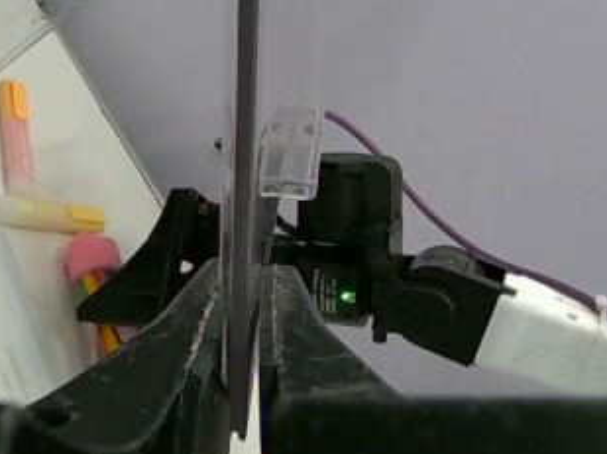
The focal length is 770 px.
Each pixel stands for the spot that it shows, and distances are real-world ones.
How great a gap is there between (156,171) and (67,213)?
0.780 ft

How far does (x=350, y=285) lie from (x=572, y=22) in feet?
1.205

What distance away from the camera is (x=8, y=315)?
531mm

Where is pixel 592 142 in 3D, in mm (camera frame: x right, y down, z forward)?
(274, -81, 739)

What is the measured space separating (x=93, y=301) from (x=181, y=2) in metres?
0.388

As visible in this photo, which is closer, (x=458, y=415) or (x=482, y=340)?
(x=458, y=415)

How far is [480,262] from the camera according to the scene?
53.9 centimetres

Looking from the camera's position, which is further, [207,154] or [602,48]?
[207,154]

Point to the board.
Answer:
[244, 8]

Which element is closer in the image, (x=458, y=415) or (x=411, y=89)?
(x=458, y=415)

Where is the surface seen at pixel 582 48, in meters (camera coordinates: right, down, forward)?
(0.261, -0.168, 0.722)

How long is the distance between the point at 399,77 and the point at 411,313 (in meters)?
0.334

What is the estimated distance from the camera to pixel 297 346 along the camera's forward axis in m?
0.100

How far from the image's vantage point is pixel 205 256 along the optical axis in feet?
1.804

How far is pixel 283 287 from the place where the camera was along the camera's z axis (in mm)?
127

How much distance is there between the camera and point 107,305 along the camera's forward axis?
0.550m

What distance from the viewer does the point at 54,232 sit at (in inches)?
24.43

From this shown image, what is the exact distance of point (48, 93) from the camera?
0.710 metres
